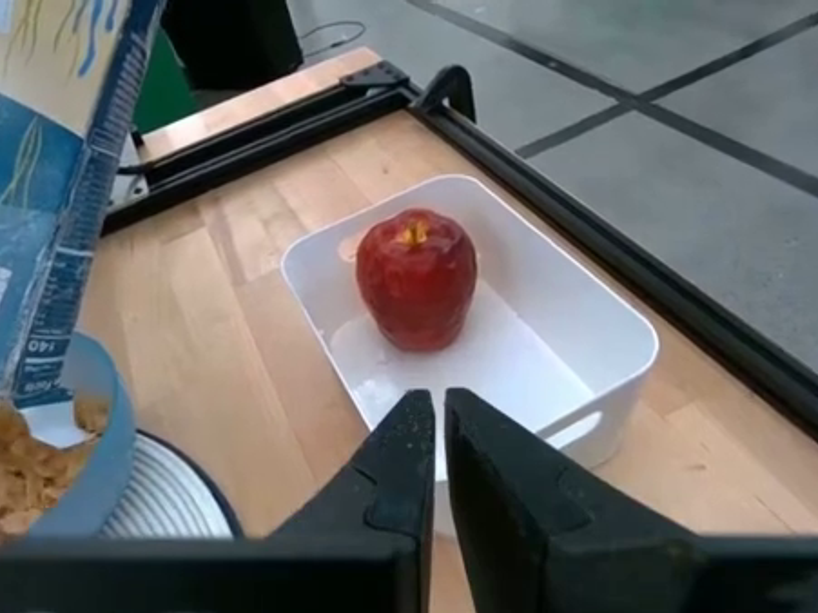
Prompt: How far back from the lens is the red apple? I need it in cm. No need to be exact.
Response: 34cm

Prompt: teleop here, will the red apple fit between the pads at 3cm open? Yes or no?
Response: no

